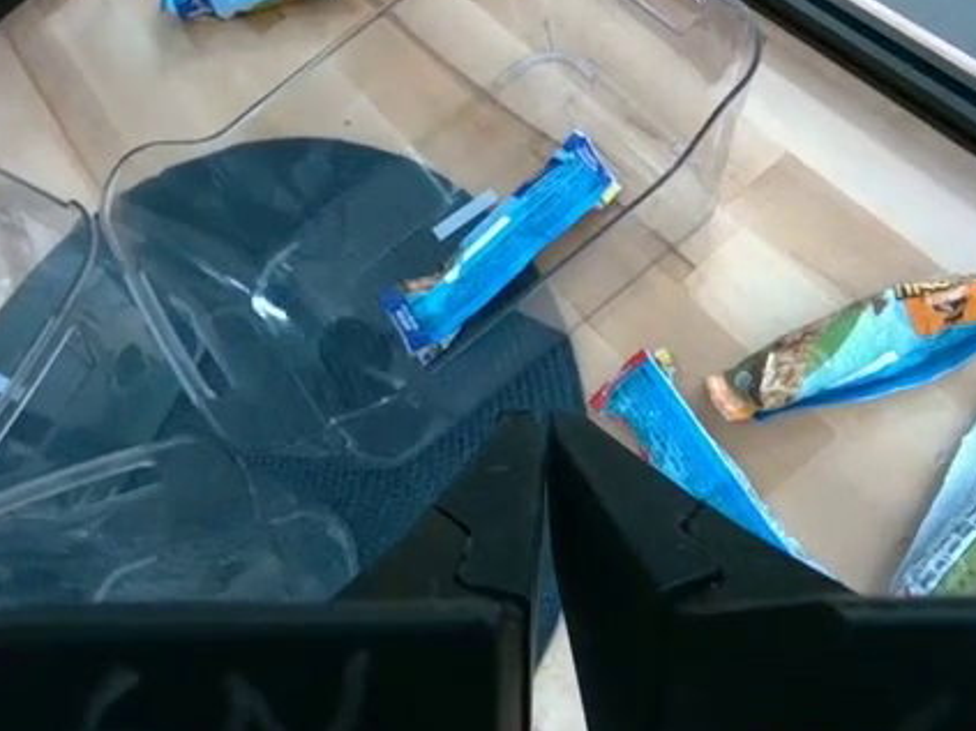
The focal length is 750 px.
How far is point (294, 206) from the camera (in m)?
0.432
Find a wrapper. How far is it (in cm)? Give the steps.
Pixel: (912, 333)
Edge pixels: (857, 304), (887, 393)
Size in the image = sqrt((887 - 857)^2 + (393 - 304)^2) = 94 px
Real size ≈ 3.9 cm
Depth = focal length * real size / size in the image = 750 * 3.9 / 94 = 31.1 cm
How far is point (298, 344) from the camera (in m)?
0.398
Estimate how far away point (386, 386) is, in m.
0.376
